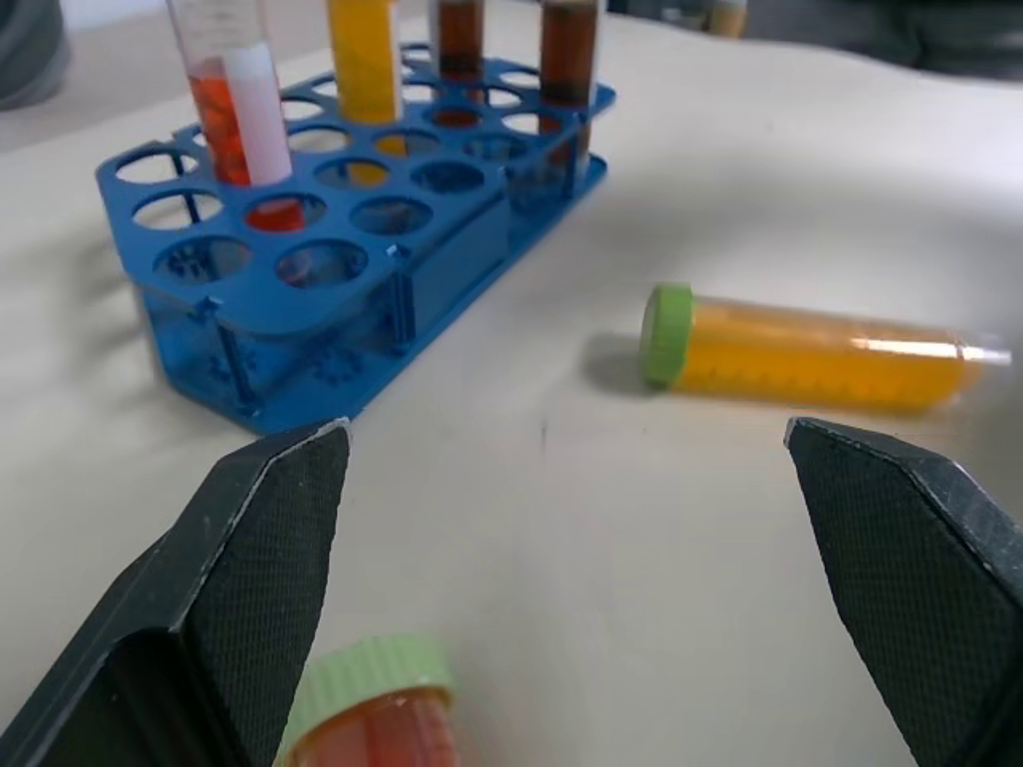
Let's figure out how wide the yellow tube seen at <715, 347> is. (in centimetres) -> 3.1
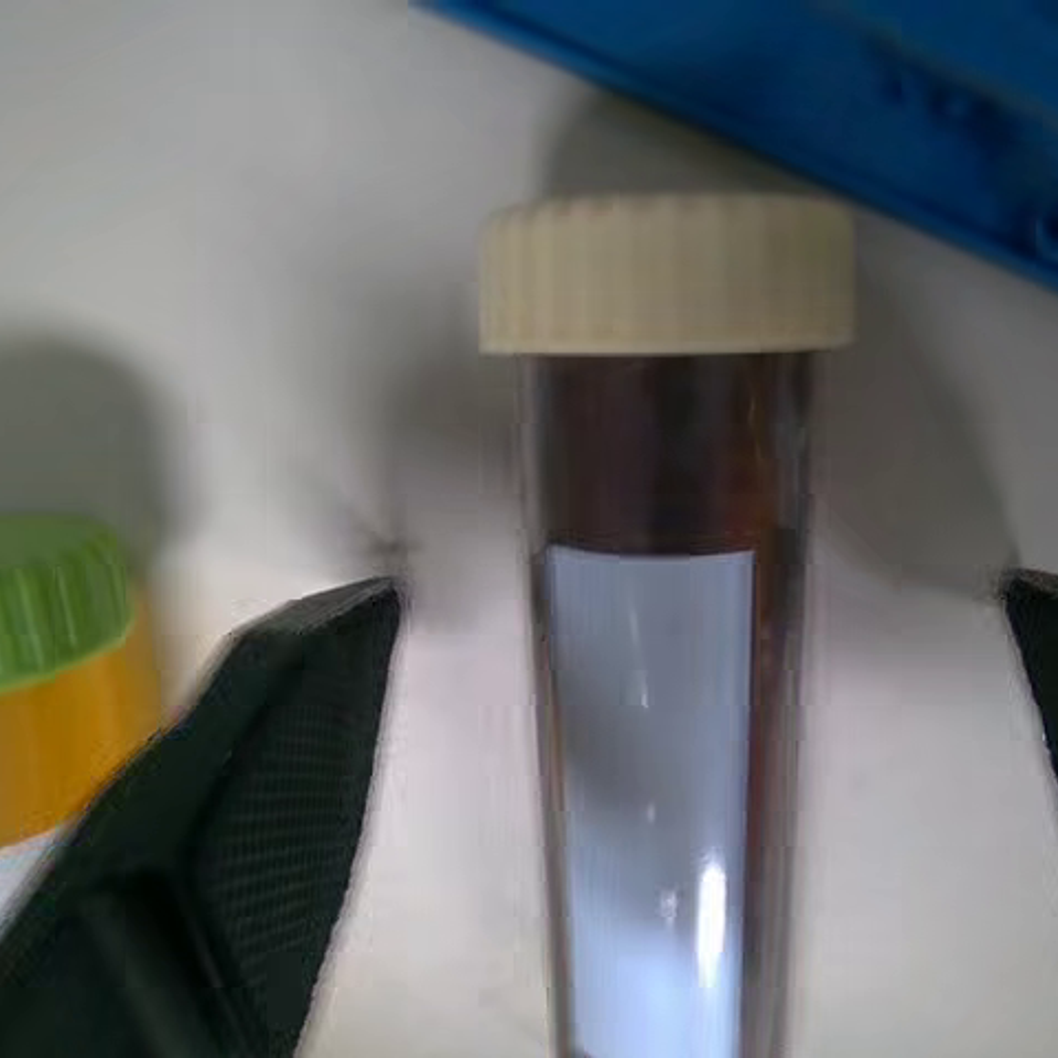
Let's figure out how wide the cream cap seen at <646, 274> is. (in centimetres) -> 1.3
